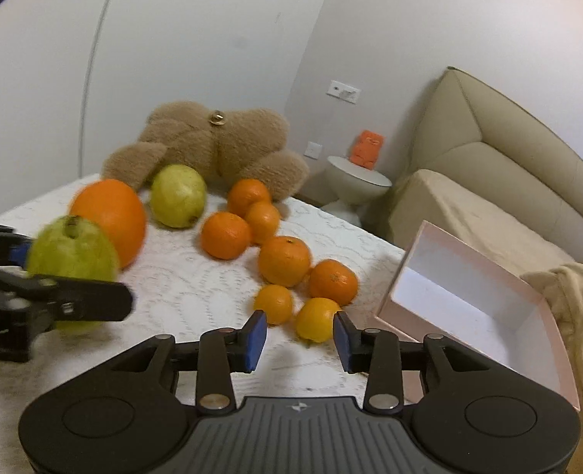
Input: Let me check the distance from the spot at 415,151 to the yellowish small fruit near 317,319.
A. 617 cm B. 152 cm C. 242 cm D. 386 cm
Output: B. 152 cm
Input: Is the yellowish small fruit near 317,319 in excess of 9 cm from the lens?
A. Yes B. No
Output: A. Yes
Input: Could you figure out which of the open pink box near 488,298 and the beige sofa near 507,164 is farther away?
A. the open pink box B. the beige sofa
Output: B. the beige sofa
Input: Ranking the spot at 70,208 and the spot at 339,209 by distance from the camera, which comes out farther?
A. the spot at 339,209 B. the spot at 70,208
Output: A. the spot at 339,209
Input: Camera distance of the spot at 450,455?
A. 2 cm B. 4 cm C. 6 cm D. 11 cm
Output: B. 4 cm
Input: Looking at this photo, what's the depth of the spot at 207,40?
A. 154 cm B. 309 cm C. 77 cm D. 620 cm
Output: C. 77 cm
